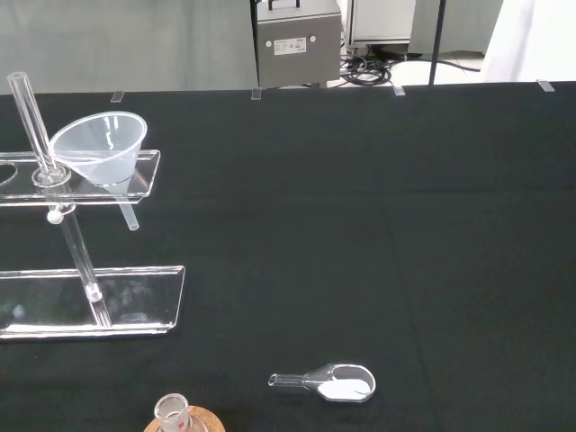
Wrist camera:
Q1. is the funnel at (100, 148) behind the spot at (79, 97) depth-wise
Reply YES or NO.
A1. NO

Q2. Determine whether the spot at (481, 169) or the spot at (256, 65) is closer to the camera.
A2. the spot at (481, 169)

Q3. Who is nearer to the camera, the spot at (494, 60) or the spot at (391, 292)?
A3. the spot at (391, 292)

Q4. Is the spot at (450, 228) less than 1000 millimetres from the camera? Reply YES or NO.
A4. YES

